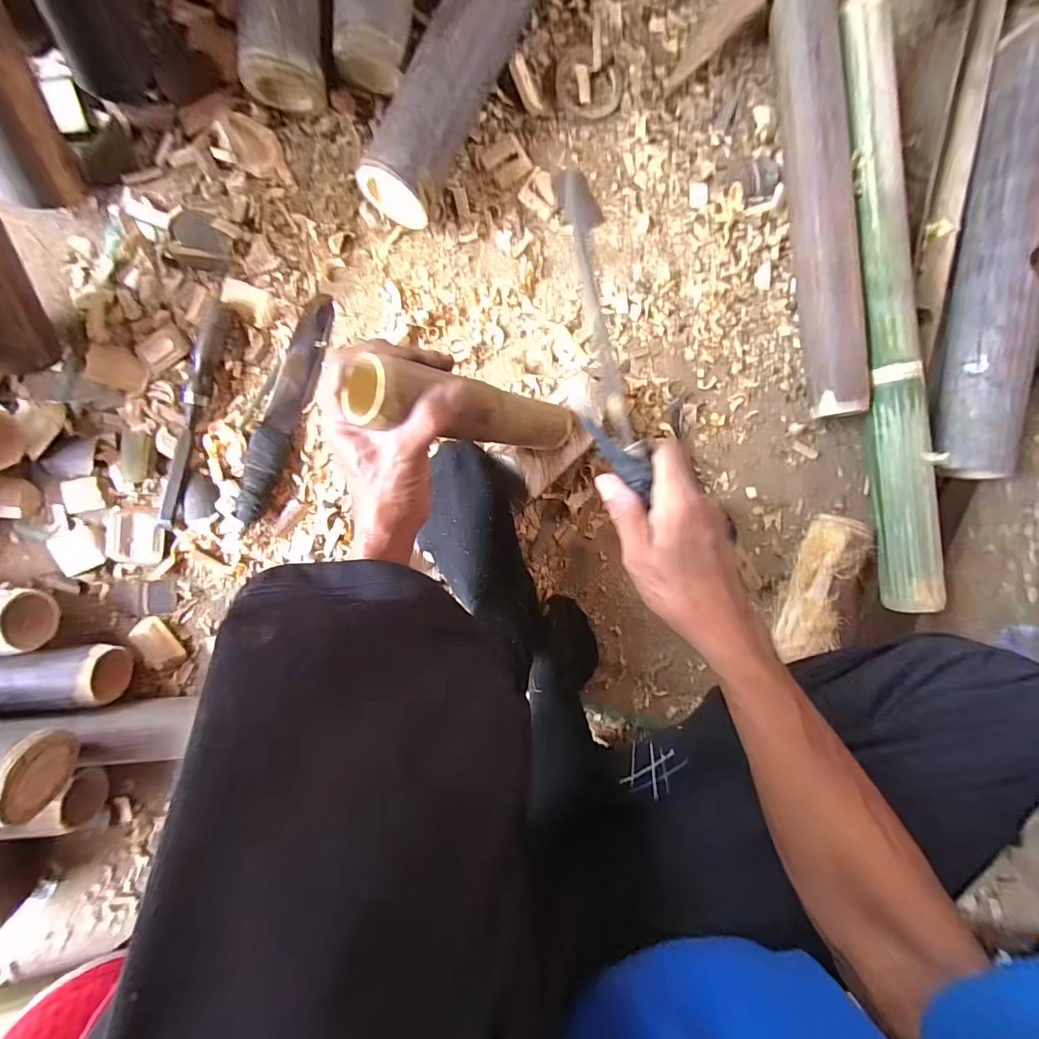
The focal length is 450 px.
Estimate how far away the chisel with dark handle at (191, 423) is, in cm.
47.3
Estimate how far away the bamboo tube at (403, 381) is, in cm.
39.0
